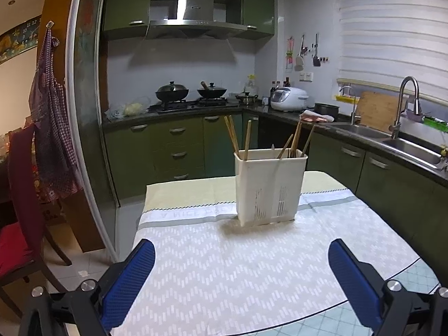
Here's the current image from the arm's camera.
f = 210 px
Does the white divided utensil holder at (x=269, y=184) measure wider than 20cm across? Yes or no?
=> No.
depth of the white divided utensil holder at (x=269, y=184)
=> ~41.0cm.
